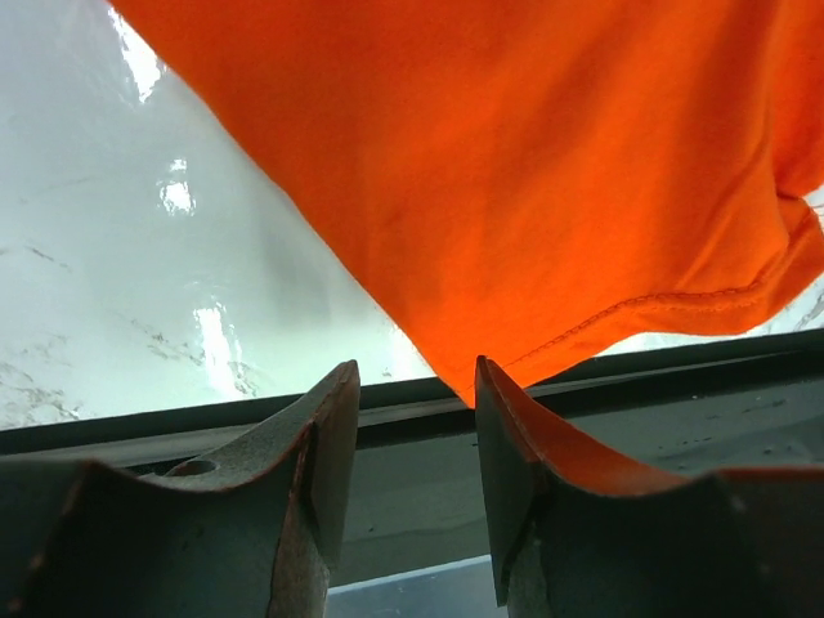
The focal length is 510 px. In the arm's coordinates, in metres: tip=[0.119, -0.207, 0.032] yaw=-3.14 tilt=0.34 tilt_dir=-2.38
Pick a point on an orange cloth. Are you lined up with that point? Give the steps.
Orange cloth: pixel (547, 180)
Where the gripper would land: (395, 324)
Offset right in the image ~ 0.044 m
Offset up in the image ~ 0.049 m
Image right, in the arm's axes = (cos(yaw), sin(yaw)) = (cos(-3.14), sin(-3.14)) = (-1.000, -0.002)
Image up, in the arm's axes = (-sin(yaw), cos(yaw)) = (0.002, -1.000)
Move = offset right * image right + offset up * image up = 0.044 * (-1.000, -0.002) + 0.049 * (0.002, -1.000) = (-0.044, -0.049) m
Goal = tip + move = (0.119, -0.207) + (-0.044, -0.049) = (0.075, -0.256) m
Distance to move = sqrt((-0.044)**2 + (-0.049)**2) = 0.066 m
Lined up (within 0.02 m)? 0.066 >= 0.02, so no
